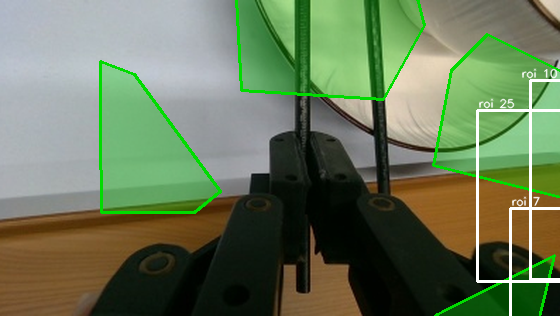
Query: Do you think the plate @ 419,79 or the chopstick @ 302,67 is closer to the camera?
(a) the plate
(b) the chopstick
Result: (b) the chopstick
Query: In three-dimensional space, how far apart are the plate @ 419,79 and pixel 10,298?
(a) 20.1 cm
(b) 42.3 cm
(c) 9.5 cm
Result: (a) 20.1 cm
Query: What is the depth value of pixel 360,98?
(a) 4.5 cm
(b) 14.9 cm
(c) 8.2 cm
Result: (b) 14.9 cm
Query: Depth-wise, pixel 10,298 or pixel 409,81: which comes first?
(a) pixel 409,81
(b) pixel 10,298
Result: (b) pixel 10,298
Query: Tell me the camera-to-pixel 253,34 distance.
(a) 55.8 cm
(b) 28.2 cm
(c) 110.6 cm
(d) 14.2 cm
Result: (d) 14.2 cm
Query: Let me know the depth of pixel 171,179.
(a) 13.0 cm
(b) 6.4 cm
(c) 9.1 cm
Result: (a) 13.0 cm
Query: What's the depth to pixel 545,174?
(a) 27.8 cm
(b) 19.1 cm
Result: (b) 19.1 cm
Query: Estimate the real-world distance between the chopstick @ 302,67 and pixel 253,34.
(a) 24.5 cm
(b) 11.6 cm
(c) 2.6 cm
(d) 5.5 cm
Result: (d) 5.5 cm
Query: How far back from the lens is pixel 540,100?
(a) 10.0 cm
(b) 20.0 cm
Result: (b) 20.0 cm
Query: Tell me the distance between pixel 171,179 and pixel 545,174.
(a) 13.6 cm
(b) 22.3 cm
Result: (b) 22.3 cm
